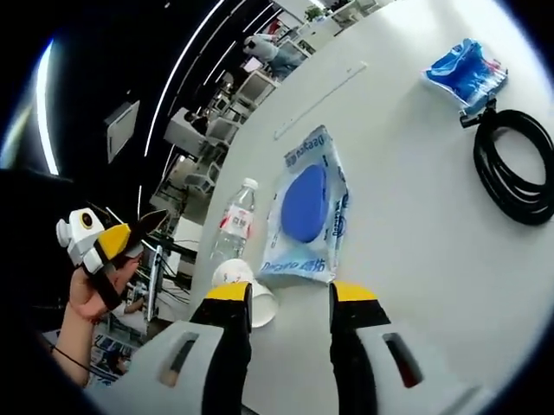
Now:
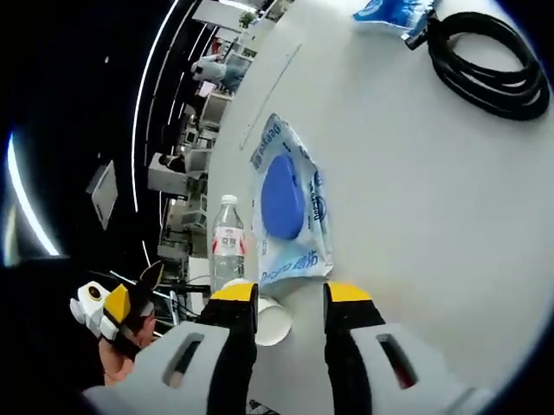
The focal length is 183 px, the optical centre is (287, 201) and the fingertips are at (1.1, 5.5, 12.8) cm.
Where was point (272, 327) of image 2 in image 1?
[259, 311]
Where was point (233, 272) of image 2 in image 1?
[232, 251]
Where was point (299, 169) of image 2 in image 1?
[330, 186]
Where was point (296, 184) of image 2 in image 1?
[324, 198]
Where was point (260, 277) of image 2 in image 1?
[263, 266]
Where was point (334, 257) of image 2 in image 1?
[338, 270]
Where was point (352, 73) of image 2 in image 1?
[405, 121]
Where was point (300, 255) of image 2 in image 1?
[309, 259]
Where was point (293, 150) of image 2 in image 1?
[331, 167]
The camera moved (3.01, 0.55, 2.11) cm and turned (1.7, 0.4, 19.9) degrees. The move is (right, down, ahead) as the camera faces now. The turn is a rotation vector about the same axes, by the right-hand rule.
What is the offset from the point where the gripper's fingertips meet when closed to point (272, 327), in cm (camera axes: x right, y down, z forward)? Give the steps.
Same point in image 1: (259, 311)
Lens distortion: too large to triangulate
Depth by eye ≈ 15.8 cm
Right of the camera ≈ -1.6 cm
Down from the camera ≈ 13.2 cm
Offset = (right, down, depth) - fingertips = (-1.6, 13.2, 15.8) - (1.1, 5.5, 12.8) = (-2.7, 7.7, 3.0) cm
If I closed now, would that point be between the fingertips? no
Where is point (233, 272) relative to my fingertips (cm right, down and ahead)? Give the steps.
Same point in image 1: (232, 251)
Lens distortion: too large to triangulate
Depth by eye ≈ 28.9 cm
Right of the camera ≈ -9.3 cm
Down from the camera ≈ 12.3 cm
Offset = (right, down, depth) - fingertips = (-9.3, 12.3, 28.9) - (1.1, 5.5, 12.8) = (-10.4, 6.8, 16.1) cm
If I closed now, would that point be between the fingertips? no
